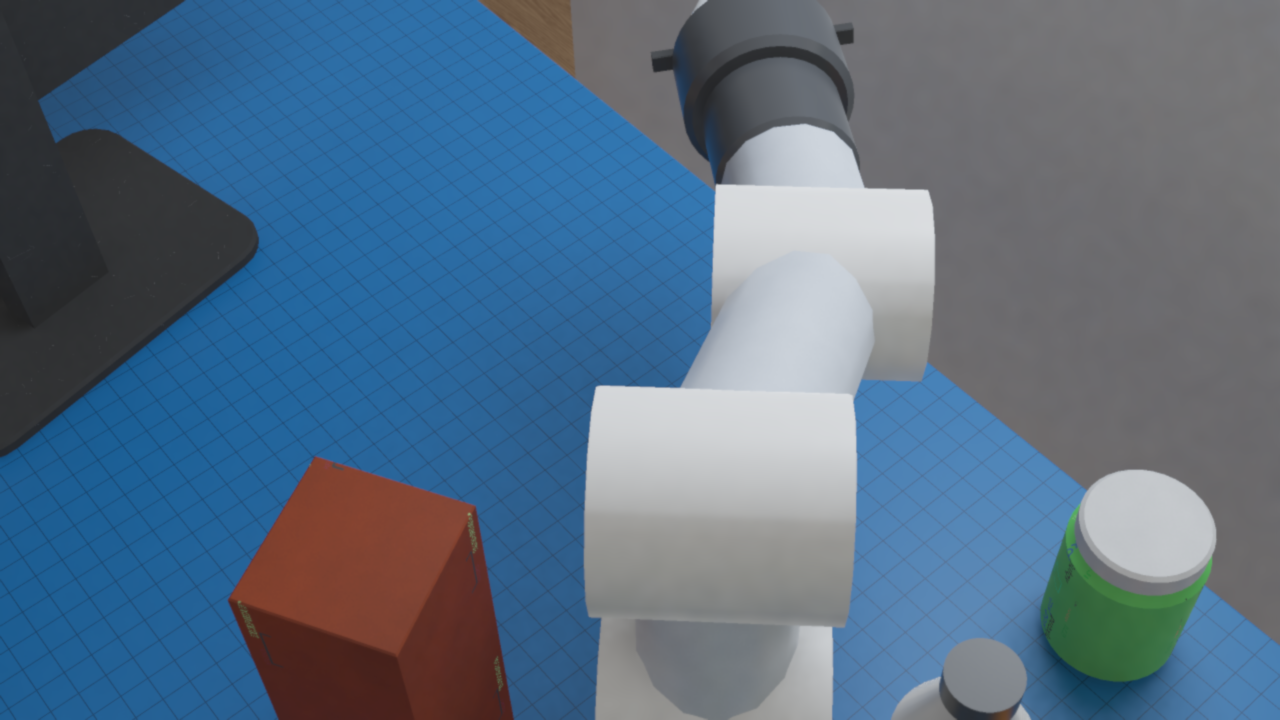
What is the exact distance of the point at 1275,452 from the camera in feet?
4.087

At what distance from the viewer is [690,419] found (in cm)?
53.8

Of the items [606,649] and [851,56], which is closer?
[606,649]

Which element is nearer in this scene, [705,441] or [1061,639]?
[705,441]

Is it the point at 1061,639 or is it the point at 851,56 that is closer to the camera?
the point at 1061,639

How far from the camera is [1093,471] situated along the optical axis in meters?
1.446

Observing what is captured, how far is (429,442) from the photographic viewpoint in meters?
0.890

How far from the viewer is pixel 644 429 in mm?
536

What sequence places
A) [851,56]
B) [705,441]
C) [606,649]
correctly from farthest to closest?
1. [851,56]
2. [606,649]
3. [705,441]

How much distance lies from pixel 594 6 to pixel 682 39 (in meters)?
0.958

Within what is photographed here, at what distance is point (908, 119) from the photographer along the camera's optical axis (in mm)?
1388

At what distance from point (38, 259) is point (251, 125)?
7.53 inches

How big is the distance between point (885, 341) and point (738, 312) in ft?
0.231

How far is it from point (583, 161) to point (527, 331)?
0.142 meters

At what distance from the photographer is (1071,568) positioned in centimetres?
74.9

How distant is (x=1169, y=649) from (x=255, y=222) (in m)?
0.582

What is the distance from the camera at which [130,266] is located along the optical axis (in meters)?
0.963

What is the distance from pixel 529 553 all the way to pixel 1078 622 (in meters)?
0.277

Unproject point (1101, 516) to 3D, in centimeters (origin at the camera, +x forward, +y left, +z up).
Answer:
(73.8, -21.0, -7.1)

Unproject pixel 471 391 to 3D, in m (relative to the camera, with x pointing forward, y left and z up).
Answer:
(0.911, 0.095, -0.018)

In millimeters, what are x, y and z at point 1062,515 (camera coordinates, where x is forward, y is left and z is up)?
(851, -222, -82)

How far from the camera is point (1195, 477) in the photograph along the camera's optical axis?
1.338m

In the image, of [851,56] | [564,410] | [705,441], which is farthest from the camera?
[851,56]
